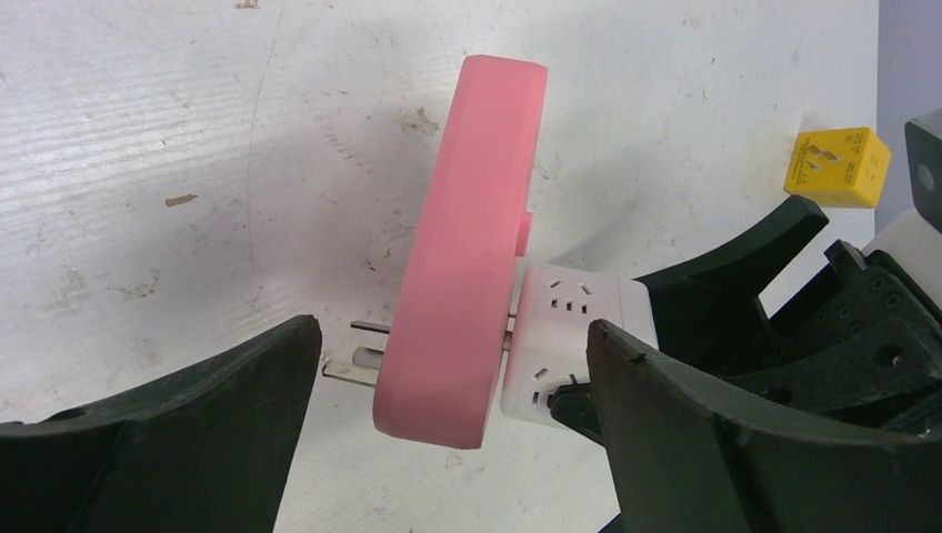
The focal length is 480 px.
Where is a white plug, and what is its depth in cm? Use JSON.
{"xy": [570, 297], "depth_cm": 20.5}
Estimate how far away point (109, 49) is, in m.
0.19
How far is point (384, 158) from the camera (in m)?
0.26
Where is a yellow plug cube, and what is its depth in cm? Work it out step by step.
Position in the image: (839, 167)
Opposite edges: (837, 130), (837, 205)
Size in the image = 205 - 130 = 75 px
Actual size ≈ 7.1 cm
Distance from the camera = focal length × actual size / size in the image = 480 × 7.1 / 75 = 45.4 cm
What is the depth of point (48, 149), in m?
0.18
